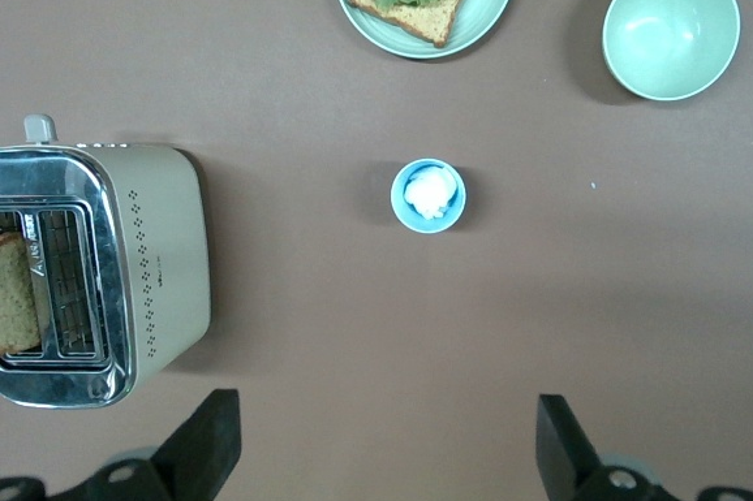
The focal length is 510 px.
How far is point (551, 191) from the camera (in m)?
0.588
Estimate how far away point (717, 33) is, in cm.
51.3
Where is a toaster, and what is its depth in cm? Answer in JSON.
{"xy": [108, 219], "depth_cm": 45.6}
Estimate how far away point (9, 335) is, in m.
0.473
